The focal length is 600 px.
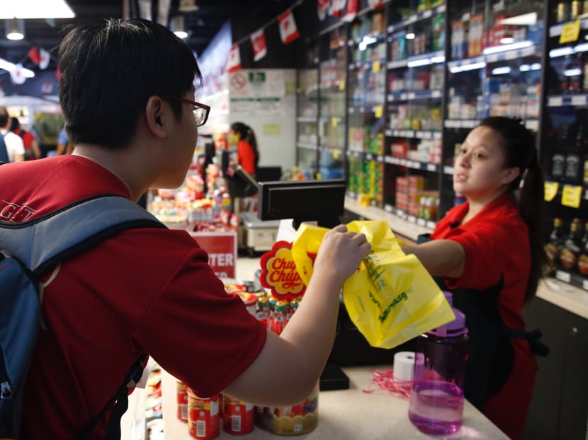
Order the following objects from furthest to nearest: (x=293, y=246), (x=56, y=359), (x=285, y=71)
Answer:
(x=285, y=71), (x=293, y=246), (x=56, y=359)

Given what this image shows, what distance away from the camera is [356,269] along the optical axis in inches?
54.2

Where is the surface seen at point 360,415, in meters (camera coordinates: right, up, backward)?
(0.20, -0.58, -1.76)

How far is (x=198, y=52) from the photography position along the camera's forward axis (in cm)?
2197

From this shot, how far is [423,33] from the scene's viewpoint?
5188 millimetres

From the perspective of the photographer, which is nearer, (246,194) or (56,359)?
(56,359)

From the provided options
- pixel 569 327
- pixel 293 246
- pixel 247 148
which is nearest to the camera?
pixel 293 246

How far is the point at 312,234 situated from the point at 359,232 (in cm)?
13

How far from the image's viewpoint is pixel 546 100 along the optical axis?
332 centimetres

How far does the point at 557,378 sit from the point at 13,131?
27.4 ft

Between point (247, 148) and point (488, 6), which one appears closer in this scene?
point (488, 6)

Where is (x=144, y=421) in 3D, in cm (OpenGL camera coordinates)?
(-46, -62, -184)

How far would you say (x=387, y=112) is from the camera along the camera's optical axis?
5812mm

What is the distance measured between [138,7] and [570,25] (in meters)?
8.70

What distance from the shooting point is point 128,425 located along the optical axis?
2.06 meters

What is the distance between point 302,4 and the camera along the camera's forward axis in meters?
8.74

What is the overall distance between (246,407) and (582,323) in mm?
1856

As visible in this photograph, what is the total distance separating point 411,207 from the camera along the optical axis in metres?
5.41

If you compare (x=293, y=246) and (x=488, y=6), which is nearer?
(x=293, y=246)

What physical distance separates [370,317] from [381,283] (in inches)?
3.6

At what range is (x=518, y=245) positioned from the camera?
7.18 ft

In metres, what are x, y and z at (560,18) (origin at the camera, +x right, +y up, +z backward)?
(1.45, 1.09, -3.25)

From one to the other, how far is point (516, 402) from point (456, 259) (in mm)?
665
